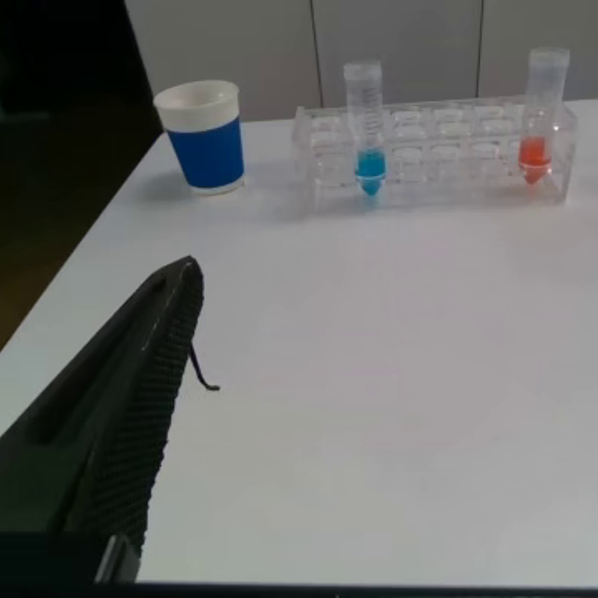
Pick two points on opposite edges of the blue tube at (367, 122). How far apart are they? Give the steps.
Real size: about 11.0 cm
Endpoints: (361, 63), (376, 195)
Size in the image = sqrt((376 - 361)^2 + (195 - 63)^2) = 133 px
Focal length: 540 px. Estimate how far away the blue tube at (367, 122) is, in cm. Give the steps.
Distance = focal length * real size / size in the image = 540 * 11.0 / 133 = 44.7 cm
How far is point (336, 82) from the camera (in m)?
1.352
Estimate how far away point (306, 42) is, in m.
1.278
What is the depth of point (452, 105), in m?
0.489
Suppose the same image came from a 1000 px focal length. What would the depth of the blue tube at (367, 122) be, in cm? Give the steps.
Distance = focal length * real size / size in the image = 1000 * 11.0 / 133 = 82.7 cm
